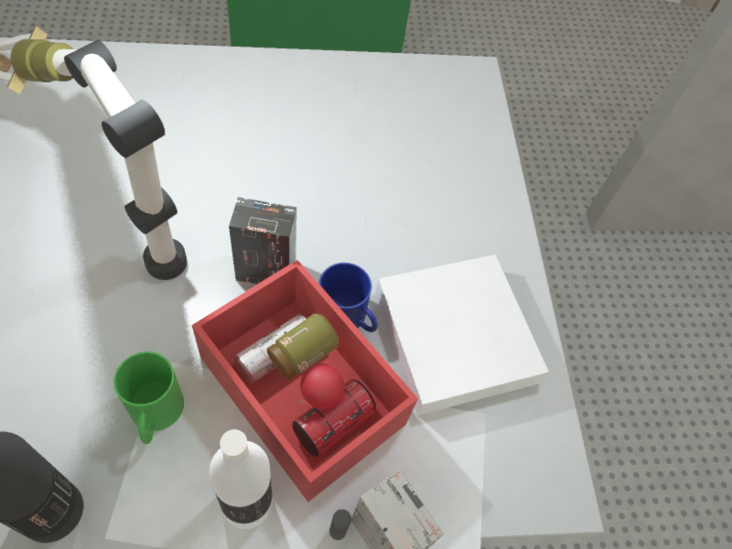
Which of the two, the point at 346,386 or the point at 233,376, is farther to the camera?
the point at 346,386

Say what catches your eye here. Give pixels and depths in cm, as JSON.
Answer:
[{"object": "cylinder", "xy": [339, 524], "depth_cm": 92.8}, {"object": "mug", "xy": [146, 387], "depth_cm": 108.9}]

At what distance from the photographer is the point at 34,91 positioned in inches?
54.83

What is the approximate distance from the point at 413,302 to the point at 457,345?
10.7cm

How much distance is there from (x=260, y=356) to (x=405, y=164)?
1.760 ft

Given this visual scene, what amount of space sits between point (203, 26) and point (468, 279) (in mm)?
2122

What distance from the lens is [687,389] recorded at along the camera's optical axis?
2180 millimetres

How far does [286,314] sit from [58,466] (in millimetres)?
426

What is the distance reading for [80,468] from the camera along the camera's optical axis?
1.02 meters

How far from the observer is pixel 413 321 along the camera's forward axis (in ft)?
3.76

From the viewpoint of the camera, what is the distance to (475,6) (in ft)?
10.08

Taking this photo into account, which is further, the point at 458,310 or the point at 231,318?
the point at 458,310

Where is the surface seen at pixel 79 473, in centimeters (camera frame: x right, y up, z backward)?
(-43.1, -29.9, -101.5)

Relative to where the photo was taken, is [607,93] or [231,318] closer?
[231,318]

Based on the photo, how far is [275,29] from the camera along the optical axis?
244.0 centimetres

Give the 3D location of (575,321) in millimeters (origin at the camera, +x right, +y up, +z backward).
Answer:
(703, -158, -2268)

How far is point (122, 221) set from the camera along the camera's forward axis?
125.1cm

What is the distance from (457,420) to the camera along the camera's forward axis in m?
1.12
